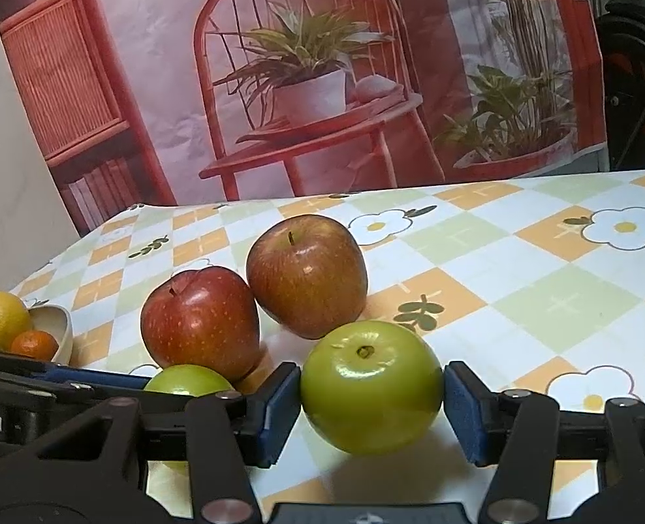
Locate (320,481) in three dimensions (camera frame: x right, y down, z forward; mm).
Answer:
(-2, 84, 173)

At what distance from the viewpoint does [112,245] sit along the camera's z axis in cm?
54.0

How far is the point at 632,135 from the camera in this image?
1043mm

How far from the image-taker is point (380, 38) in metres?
0.862

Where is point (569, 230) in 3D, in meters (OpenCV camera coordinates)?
(0.150, -0.019, 0.270)

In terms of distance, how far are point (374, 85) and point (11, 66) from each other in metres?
0.701

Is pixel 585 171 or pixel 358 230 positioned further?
pixel 585 171

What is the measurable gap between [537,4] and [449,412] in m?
1.071

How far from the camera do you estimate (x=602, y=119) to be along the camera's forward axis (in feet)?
3.397

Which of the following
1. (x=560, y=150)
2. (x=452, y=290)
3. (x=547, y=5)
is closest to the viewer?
(x=452, y=290)

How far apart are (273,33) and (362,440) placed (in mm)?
831

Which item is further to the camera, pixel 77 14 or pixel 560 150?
pixel 560 150

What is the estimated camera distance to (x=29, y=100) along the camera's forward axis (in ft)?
2.422

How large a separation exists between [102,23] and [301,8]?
36.5 cm

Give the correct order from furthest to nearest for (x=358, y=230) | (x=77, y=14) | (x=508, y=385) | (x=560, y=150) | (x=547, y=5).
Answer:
1. (x=560, y=150)
2. (x=547, y=5)
3. (x=77, y=14)
4. (x=358, y=230)
5. (x=508, y=385)

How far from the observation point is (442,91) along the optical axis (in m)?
0.932

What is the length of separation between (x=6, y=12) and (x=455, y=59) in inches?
35.08

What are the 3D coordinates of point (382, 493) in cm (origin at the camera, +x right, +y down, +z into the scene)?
(2.0, 8.3, 15.9)

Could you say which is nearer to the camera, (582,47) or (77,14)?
(77,14)

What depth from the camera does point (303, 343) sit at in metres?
0.258

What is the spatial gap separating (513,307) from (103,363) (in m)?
0.260

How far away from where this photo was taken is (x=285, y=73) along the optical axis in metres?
0.849

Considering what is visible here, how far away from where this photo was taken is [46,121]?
76.2cm
